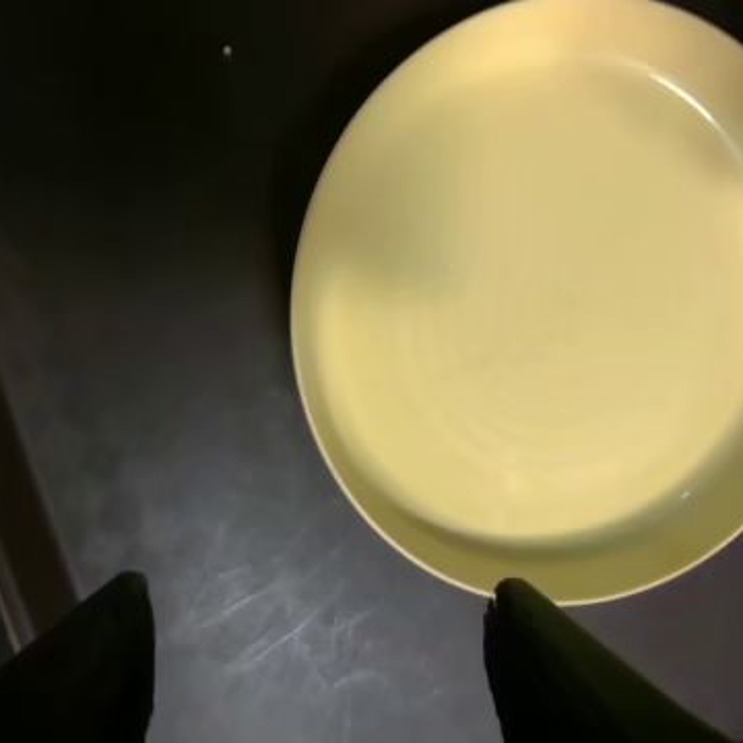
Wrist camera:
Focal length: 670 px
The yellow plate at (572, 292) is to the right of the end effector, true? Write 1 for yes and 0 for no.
1
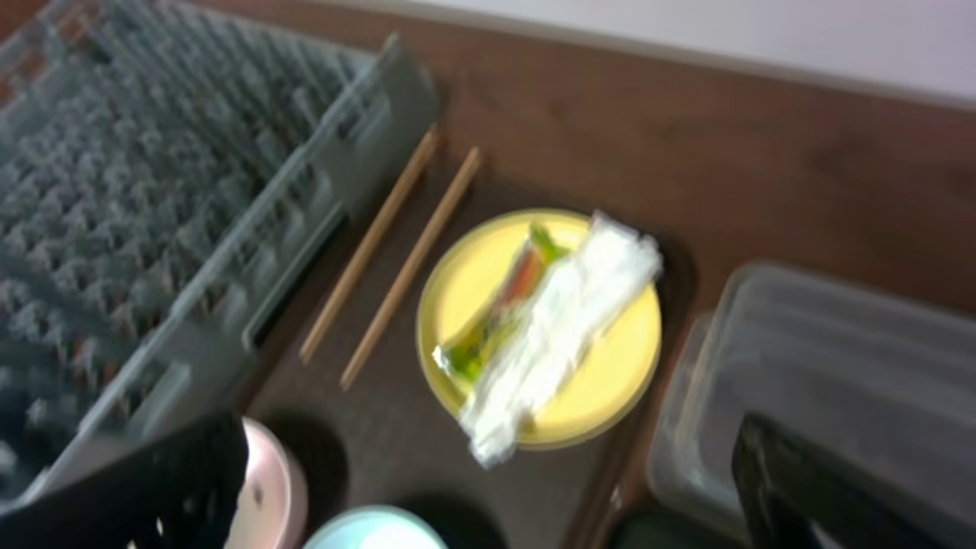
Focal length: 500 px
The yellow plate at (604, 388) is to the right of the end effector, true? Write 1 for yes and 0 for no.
1
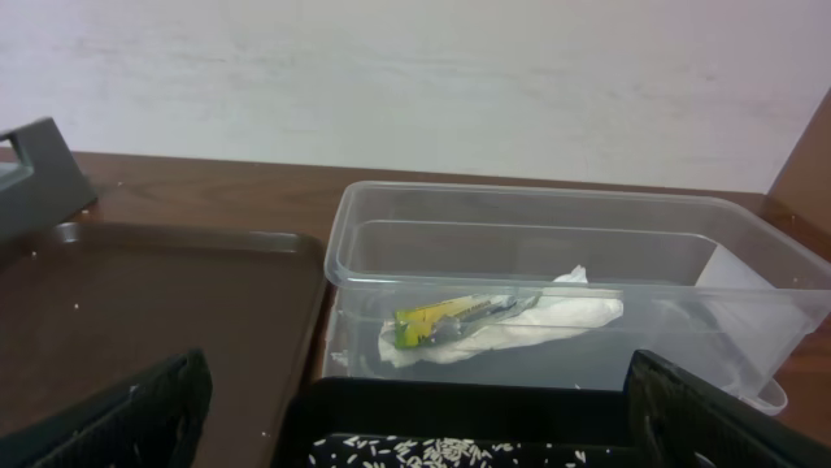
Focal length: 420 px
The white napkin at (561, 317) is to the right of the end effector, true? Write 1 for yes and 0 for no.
1
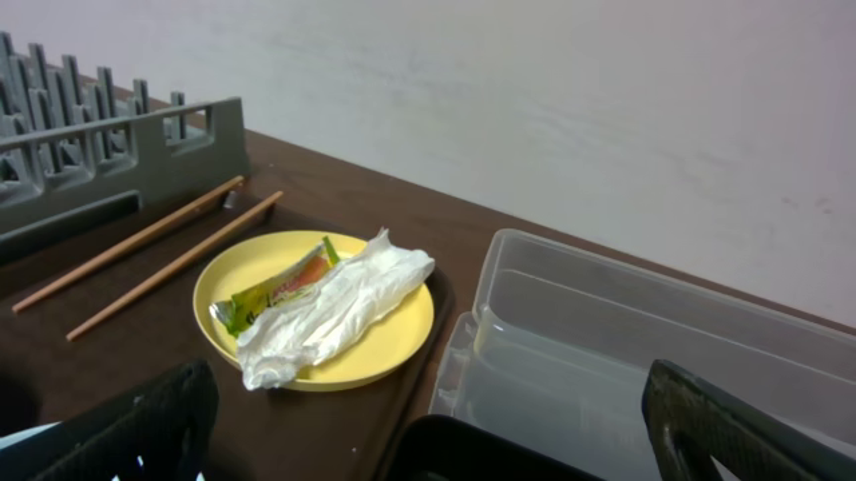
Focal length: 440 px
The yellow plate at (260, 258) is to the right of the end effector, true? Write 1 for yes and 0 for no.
0
